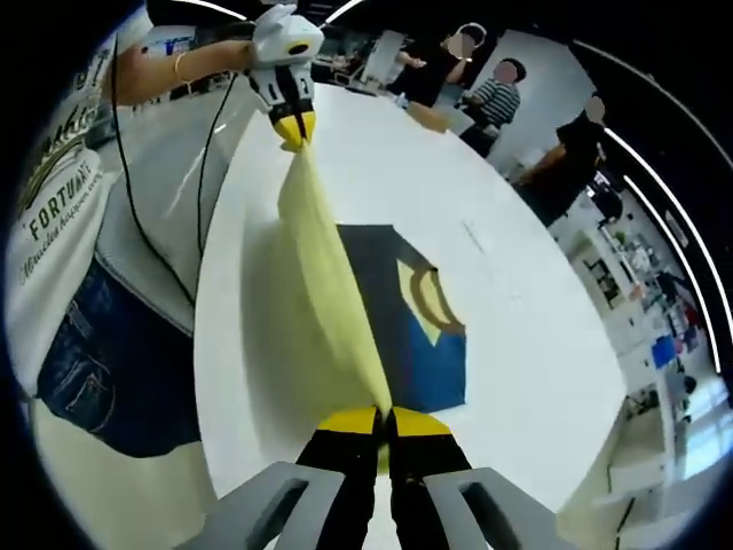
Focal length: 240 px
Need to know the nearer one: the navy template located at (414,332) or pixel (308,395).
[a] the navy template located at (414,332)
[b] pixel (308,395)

b

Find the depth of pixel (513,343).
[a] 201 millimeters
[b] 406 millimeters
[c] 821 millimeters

b

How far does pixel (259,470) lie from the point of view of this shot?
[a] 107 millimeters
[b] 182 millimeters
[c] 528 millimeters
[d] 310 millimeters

b

